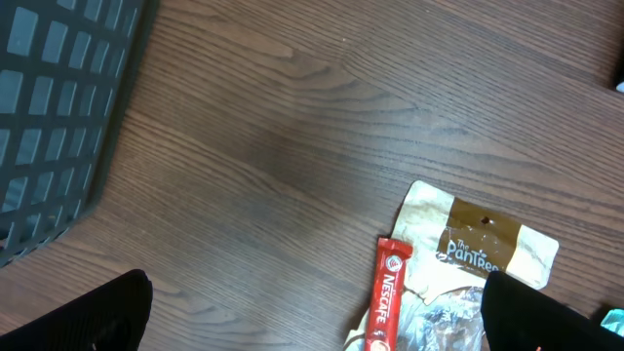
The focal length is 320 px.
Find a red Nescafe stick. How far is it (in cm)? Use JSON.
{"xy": [395, 250], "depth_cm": 30.8}
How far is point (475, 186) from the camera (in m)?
0.313
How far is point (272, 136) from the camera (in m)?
0.320
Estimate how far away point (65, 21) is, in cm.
20.3
